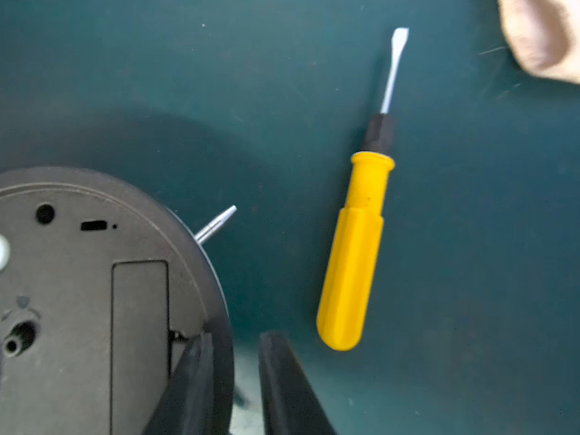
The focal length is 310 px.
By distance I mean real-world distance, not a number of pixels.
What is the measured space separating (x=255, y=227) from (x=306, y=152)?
41 millimetres

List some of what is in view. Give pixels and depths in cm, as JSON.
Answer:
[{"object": "cover", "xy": [140, 349], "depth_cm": 8.8}, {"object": "desk", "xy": [72, 58], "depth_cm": 12.6}]

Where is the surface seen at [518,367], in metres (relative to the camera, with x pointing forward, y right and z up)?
(0.172, 0.098, -0.061)

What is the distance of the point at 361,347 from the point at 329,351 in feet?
0.047

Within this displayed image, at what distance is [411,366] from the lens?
16.0 cm

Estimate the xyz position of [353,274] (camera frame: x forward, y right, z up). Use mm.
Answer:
(140, 24, -21)

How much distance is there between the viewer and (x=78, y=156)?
0.126 meters

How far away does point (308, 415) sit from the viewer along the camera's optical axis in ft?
0.248

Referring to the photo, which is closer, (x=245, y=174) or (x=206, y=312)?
(x=206, y=312)

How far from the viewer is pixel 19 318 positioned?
79mm

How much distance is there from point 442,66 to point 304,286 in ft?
0.410

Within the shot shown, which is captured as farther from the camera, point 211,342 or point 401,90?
point 401,90

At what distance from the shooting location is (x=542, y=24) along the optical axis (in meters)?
0.176

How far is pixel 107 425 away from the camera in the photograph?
8.5cm

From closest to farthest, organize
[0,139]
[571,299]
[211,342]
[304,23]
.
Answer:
1. [211,342]
2. [0,139]
3. [304,23]
4. [571,299]

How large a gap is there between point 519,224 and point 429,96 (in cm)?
7.1

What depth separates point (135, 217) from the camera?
0.294ft

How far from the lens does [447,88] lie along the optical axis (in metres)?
0.172
